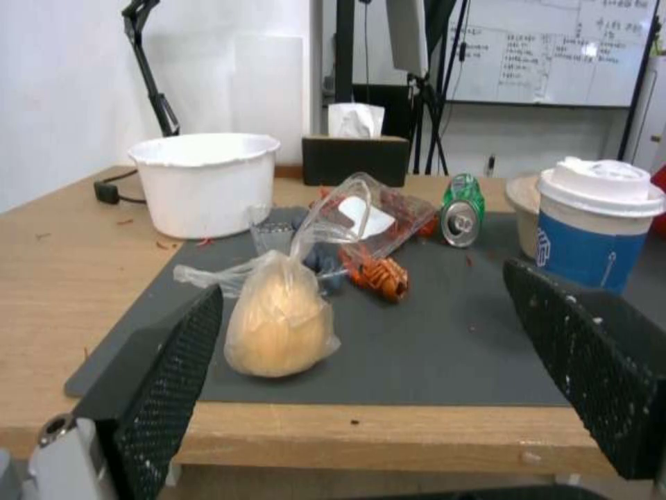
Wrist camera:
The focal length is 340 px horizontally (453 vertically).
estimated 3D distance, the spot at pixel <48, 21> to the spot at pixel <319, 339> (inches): 35.6
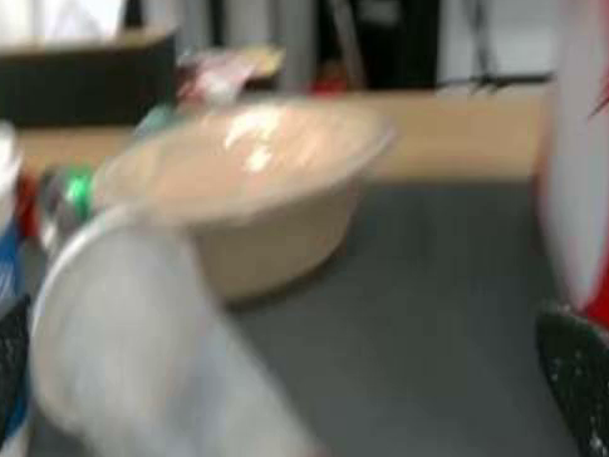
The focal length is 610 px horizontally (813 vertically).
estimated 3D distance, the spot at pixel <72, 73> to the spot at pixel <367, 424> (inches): 21.6
